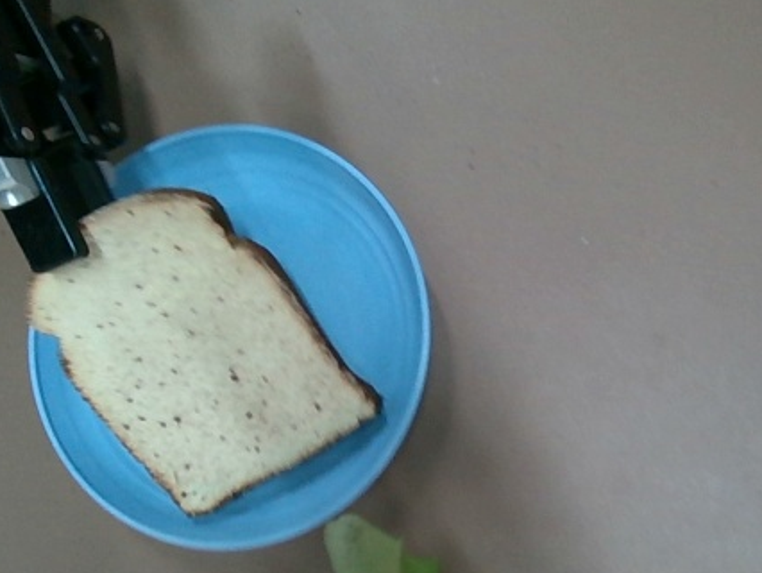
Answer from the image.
If the bread at (x=192, y=344) had to go to where the plate at (x=292, y=196) is, what would the move be in the camera's left/right, up/down and forward/back directions? (Unit: mm) Use signs: + is right and down and forward. Return JSON.
Answer:
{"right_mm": 37, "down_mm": -74, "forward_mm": 32}
Given a maximum jaw aperture of 100 millimeters, is the bread at (x=192, y=344) too wide to be grasped between the jaws? Return JSON.
Answer:
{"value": true}
